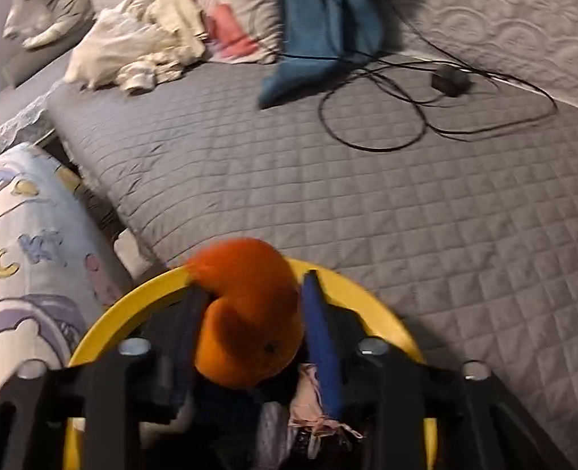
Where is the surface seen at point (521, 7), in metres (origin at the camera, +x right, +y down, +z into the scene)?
(0.428, -0.375, 0.411)

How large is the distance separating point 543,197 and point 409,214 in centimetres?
19.5

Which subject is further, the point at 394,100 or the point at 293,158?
the point at 394,100

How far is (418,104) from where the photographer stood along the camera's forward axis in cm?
53.5

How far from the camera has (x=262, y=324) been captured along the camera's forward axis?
0.381ft

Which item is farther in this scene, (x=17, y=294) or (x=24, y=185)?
(x=24, y=185)

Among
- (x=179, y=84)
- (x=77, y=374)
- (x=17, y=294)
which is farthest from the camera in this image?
(x=179, y=84)

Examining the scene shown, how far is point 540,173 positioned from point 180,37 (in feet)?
2.883

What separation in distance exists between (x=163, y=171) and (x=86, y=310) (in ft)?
0.913

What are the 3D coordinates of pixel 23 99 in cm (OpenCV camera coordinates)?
(-125.3, -60.8, 120.3)

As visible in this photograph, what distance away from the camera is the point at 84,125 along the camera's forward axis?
2.465 feet

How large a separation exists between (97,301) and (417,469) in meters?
0.474

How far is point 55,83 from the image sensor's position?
115.8 cm

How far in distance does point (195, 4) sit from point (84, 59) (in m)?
0.383

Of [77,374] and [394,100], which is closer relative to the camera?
[77,374]

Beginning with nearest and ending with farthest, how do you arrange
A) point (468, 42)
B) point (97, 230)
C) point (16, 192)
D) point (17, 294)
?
point (17, 294), point (16, 192), point (468, 42), point (97, 230)

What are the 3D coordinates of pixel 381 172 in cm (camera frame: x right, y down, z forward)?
(12.6, -8.1, 45.6)

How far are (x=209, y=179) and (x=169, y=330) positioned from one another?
444mm

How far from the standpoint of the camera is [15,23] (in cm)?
124.1

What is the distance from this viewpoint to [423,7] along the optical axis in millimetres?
545

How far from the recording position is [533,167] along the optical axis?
401 millimetres

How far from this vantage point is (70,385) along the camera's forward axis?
65mm

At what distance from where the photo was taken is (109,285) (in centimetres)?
51.1
